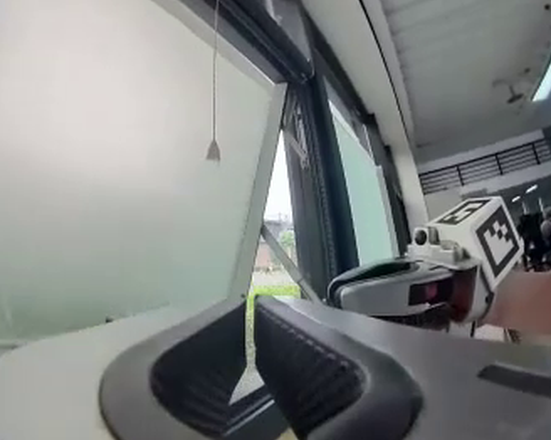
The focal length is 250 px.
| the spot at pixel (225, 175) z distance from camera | 66.3cm |
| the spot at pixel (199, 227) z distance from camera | 61.8cm |
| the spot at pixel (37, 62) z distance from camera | 25.4cm |
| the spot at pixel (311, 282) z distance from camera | 67.5cm |
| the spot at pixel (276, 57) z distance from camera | 61.6cm |
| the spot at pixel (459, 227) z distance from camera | 22.0cm |
